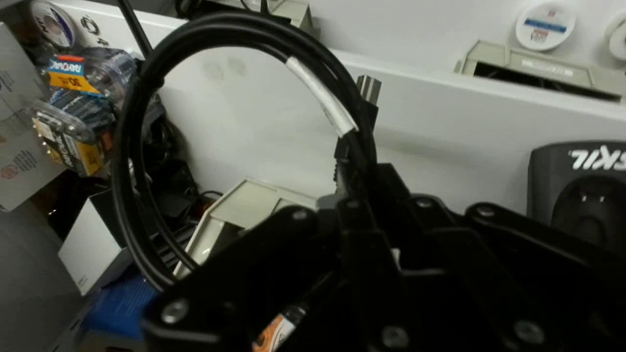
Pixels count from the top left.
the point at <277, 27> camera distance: 6.6 inches
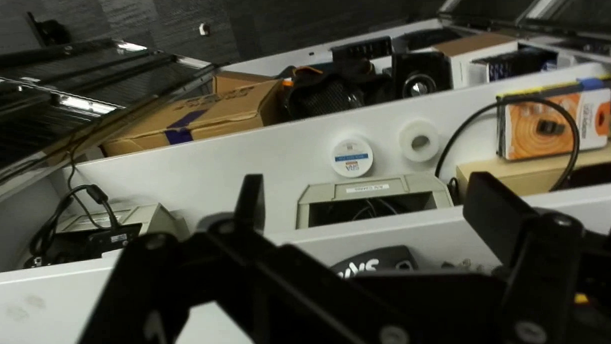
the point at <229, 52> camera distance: 78.3 inches
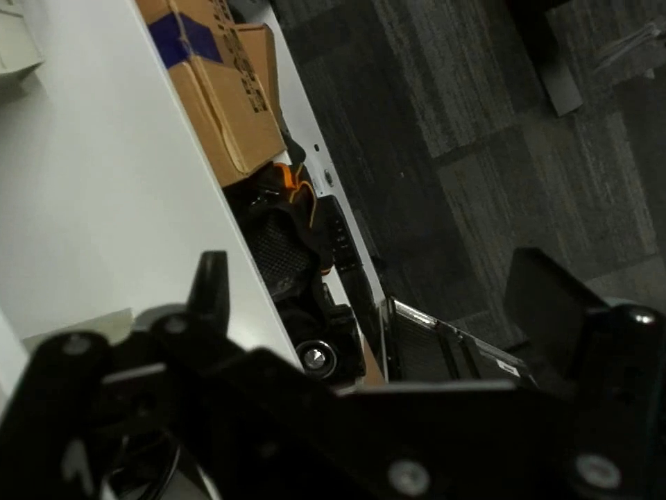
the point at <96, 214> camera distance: 21.2 inches
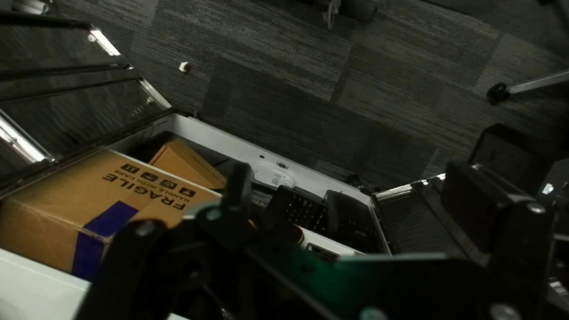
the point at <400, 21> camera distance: 71.9 inches
